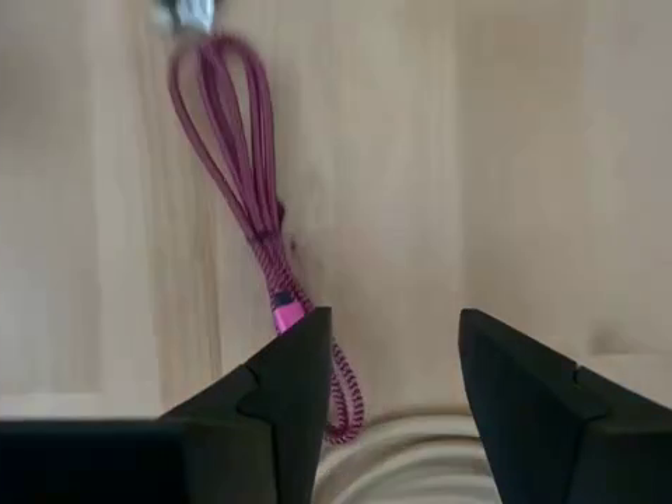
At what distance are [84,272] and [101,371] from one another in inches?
1.56

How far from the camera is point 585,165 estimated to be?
167mm

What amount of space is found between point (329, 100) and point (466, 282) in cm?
8.7

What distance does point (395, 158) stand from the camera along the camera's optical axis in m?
0.172

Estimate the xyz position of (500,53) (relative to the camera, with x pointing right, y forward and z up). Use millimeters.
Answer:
(63, 169, 75)

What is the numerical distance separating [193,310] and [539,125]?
150mm

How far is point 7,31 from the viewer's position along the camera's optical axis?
0.600ft

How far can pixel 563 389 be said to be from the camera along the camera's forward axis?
0.066 meters

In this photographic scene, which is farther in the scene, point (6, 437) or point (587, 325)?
point (587, 325)

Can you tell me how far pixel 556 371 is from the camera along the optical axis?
0.072m

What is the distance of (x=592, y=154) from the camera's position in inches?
6.57

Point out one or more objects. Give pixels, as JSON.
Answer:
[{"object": "pink braided cable", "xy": [242, 182]}]

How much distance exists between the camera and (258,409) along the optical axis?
61 millimetres

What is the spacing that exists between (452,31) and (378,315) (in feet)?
0.367

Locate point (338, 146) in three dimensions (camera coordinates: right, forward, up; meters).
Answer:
(0.001, 0.174, 0.040)

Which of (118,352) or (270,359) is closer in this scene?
(270,359)

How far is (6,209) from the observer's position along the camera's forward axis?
0.184 m

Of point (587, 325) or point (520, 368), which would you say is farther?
point (587, 325)
